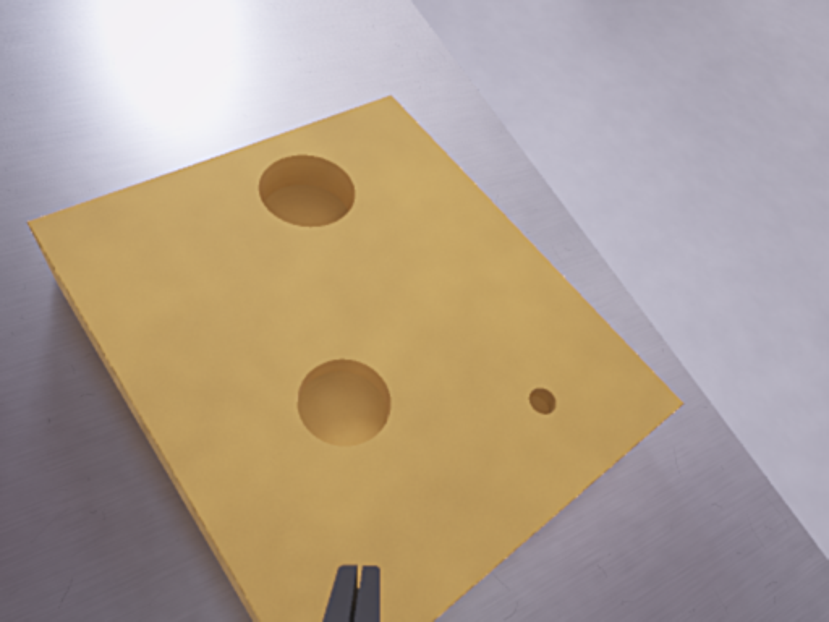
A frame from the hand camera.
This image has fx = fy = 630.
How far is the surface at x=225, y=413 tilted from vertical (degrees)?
90

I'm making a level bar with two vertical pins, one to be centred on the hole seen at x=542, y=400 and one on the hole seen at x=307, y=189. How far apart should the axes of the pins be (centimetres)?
13.7

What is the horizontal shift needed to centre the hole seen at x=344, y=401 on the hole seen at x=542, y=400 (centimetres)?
7.8

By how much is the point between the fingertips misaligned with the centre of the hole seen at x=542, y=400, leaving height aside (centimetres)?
11.5

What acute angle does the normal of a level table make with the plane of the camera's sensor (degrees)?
56

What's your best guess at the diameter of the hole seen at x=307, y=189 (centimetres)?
4.3

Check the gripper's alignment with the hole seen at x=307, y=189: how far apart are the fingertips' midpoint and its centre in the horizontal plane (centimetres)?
17.7

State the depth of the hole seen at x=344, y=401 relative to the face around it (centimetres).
1.0

